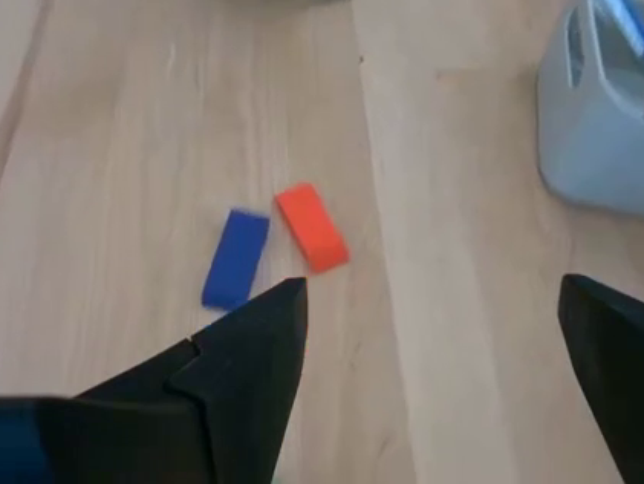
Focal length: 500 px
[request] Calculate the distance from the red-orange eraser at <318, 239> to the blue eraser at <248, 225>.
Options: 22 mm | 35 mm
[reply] 35 mm
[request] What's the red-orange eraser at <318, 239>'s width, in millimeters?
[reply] 19 mm
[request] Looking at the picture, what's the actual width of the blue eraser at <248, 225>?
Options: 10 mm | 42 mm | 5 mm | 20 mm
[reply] 20 mm
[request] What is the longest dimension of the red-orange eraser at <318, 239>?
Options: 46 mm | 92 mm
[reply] 46 mm
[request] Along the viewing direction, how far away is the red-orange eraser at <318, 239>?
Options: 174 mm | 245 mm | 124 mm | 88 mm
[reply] 245 mm
